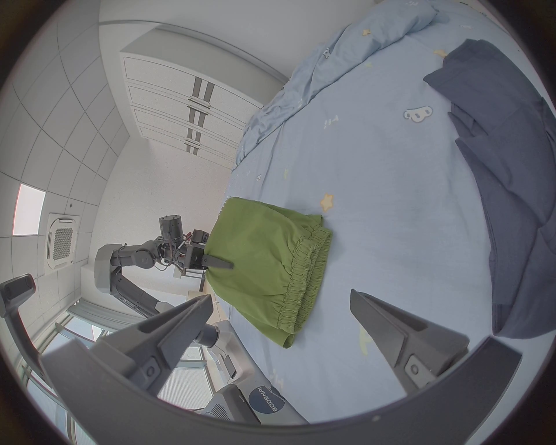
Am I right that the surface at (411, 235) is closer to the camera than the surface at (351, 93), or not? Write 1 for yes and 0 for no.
1
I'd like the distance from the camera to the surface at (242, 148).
1.019m
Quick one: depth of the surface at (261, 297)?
0.254m
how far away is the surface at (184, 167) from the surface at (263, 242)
2.891m
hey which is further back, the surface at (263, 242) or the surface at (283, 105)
The surface at (283, 105)
